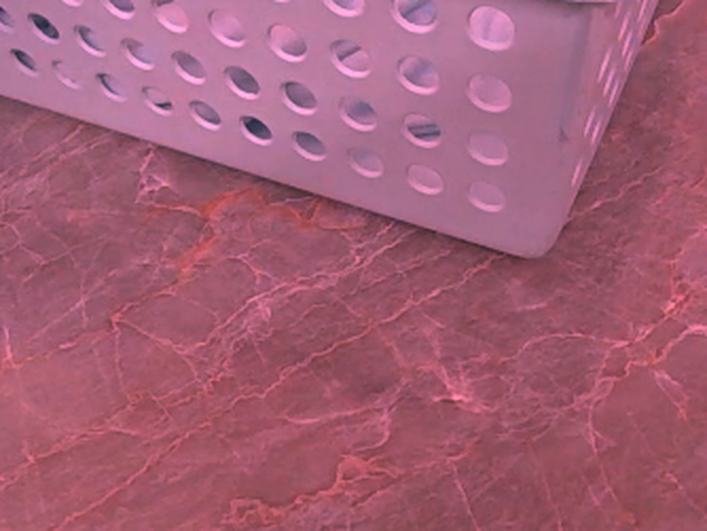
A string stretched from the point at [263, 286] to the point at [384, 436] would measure 0.050 metres.
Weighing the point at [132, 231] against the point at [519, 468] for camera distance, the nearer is the point at [519, 468].
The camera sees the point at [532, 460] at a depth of 0.170 metres.
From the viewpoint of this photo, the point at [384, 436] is 0.176 metres away.
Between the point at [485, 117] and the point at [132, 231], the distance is 0.102 metres.
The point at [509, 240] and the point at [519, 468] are 0.053 metres apart.
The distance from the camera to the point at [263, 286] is 0.203 metres.
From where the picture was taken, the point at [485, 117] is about 0.162 metres away.
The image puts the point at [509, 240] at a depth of 0.193 metres.
